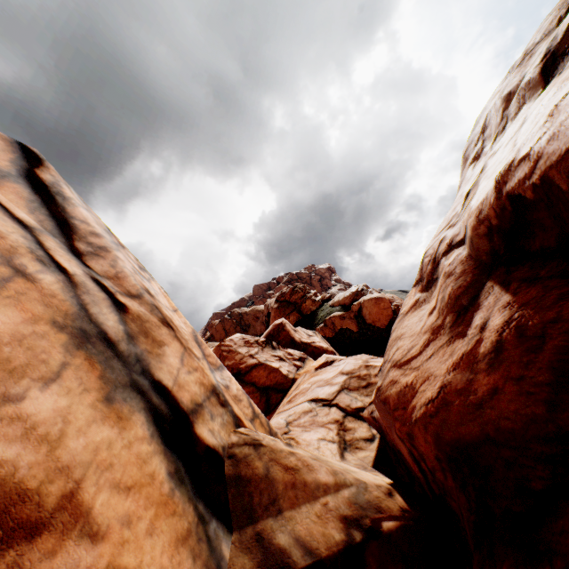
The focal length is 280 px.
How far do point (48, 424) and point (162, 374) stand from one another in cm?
244

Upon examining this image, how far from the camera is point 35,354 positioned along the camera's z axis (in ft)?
12.2

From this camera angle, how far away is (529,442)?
13.6 ft

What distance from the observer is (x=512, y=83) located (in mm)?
9758

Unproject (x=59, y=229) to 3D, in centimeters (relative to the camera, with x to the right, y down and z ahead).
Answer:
(-484, -117, 611)

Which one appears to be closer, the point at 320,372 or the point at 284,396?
the point at 320,372

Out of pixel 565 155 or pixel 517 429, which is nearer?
pixel 565 155

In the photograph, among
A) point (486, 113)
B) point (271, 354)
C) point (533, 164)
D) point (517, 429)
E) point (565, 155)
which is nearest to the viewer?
point (565, 155)

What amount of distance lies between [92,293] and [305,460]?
5428 millimetres

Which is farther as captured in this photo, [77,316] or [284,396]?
[284,396]

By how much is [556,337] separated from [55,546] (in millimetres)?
6718

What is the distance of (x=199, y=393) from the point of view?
6578 millimetres

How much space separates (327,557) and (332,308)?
49610 millimetres

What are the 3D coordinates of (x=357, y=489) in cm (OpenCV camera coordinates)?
(141, 393, 546)

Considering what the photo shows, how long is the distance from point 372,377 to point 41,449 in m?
12.1

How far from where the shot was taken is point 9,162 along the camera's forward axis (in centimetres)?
610

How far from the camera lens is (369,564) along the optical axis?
4.58 metres

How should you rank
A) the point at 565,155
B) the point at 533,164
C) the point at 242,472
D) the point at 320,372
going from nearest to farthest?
1. the point at 565,155
2. the point at 533,164
3. the point at 242,472
4. the point at 320,372

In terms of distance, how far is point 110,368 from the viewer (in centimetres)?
470

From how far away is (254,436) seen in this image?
685 centimetres

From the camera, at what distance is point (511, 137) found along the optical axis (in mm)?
7414

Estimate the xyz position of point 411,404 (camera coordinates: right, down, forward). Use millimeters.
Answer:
(2743, 2608, 6160)

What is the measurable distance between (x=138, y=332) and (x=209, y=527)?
3674 mm
